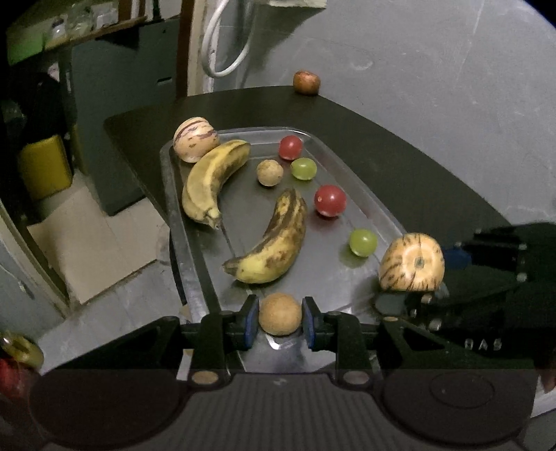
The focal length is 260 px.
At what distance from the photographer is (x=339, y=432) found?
0.128 feet

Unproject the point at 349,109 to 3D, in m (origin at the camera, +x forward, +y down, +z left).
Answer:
(0.520, -0.296, -0.154)

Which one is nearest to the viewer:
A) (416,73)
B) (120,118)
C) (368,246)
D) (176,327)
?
(176,327)

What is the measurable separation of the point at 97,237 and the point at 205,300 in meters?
1.21

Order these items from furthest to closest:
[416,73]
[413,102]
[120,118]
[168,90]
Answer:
[168,90], [413,102], [416,73], [120,118]

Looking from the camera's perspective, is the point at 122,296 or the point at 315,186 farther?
the point at 122,296

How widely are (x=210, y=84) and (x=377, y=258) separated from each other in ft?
2.47

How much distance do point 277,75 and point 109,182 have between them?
0.91 meters

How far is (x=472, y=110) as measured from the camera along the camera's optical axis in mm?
337

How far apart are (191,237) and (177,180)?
0.08 meters

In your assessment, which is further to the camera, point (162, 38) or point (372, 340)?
point (162, 38)

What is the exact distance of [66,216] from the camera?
104.8 centimetres

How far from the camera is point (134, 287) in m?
0.92

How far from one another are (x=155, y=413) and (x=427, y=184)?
0.42 m

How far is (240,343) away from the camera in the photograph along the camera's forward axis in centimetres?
10.4

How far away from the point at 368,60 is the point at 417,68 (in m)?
0.11

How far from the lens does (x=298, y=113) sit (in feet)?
1.43

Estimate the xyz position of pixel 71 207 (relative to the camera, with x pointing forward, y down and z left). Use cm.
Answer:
(109.7, -18.4, 119.9)

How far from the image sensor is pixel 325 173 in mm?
303

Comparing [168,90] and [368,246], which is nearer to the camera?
[368,246]

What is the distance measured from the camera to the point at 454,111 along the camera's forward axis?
367mm

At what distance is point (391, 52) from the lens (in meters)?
0.39

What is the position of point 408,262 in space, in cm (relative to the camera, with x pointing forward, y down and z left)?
(16.6, 1.6, -8.9)
